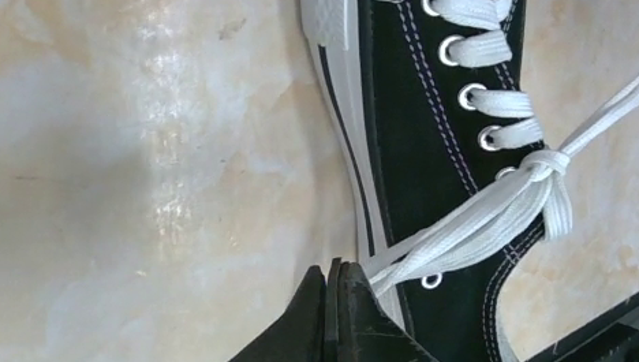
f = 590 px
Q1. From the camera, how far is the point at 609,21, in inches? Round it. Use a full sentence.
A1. In this image, the depth of the point at 609,21 is roughly 12 in.

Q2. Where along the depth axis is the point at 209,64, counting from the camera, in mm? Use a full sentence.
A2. Seen from the camera, the point at 209,64 lies at a depth of 178 mm.

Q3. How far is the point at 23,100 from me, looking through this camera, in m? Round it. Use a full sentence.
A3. Seen from the camera, the point at 23,100 lies at a depth of 0.15 m.

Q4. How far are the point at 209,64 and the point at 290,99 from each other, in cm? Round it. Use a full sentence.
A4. A straight line from the point at 209,64 to the point at 290,99 would be 3 cm long.

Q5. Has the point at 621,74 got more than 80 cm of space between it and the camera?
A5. no

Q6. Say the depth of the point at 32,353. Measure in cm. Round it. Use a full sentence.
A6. The estimated depth of the point at 32,353 from the camera is 17 cm.

